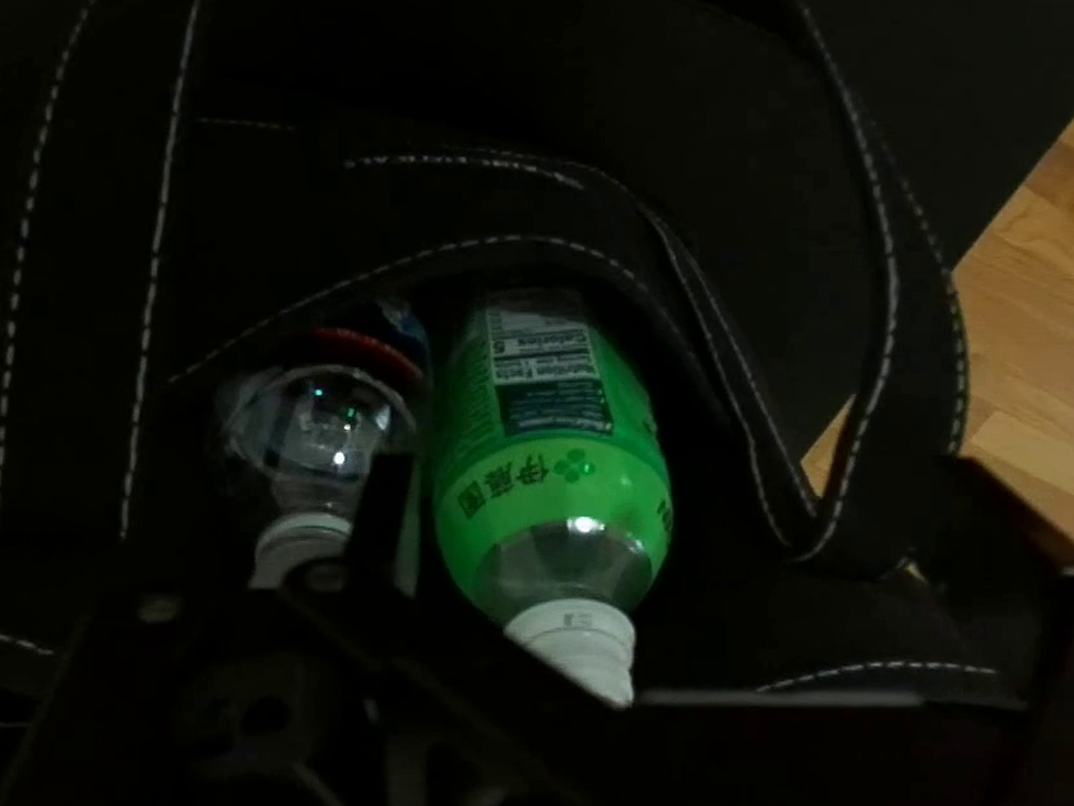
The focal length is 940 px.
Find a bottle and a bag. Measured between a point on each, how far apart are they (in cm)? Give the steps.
Bottle: pixel (552, 515), depth: about 22.2 cm
Bag: pixel (360, 114), depth: about 41.9 cm
Difference across the image: about 16.9 cm
Depth difference = 41.9 - 22.2 = 19.7 cm
Distance = sqrt(difference across the image^2 + depth difference^2) = sqrt(16.9^2 + 19.7^2) = 26.0 cm
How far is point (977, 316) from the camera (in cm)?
107.4
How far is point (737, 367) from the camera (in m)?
0.320
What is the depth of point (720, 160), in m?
0.464
